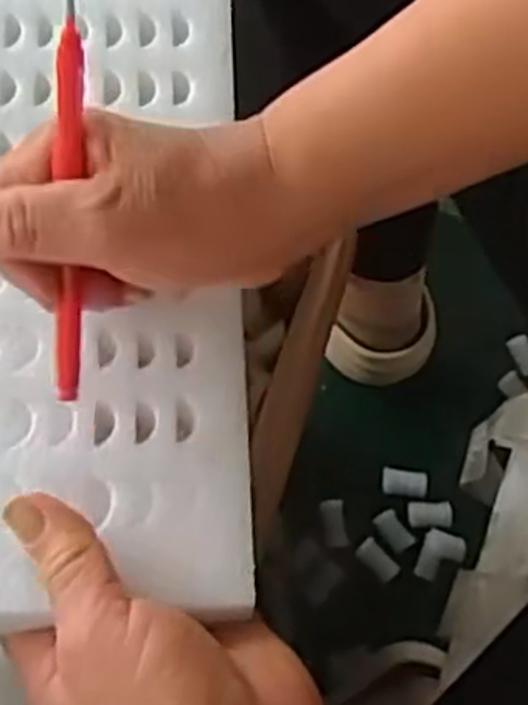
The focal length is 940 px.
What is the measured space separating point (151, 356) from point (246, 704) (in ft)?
0.43

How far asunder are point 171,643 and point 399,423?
17.84 inches

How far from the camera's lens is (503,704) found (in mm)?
547

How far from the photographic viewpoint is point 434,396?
2.396 ft

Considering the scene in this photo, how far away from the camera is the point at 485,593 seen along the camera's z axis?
0.56 meters

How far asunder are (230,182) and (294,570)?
44.0 cm

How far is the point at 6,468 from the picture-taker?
0.34 meters

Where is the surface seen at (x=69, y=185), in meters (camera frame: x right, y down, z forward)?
(-0.061, -0.053, 0.292)

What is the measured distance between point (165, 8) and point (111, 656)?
27.4 centimetres

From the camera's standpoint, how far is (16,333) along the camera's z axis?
359 millimetres

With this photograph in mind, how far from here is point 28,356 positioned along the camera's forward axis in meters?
0.35

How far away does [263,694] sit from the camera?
0.30 metres

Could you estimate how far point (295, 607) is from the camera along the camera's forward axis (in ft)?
2.21

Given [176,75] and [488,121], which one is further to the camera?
[176,75]

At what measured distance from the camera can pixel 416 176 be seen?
0.31 m

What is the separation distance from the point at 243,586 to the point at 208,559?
14mm

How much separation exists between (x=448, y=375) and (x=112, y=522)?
1.476ft

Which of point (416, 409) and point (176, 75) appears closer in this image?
point (176, 75)

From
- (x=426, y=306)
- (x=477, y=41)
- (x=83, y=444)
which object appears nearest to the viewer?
(x=477, y=41)

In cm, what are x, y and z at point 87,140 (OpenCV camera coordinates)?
(-5.6, -6.8, 29.5)

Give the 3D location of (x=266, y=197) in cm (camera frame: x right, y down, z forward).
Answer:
(0.1, -4.9, 29.8)

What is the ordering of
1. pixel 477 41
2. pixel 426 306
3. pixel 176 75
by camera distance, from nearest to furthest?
1. pixel 477 41
2. pixel 176 75
3. pixel 426 306

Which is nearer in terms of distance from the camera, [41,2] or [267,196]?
[267,196]
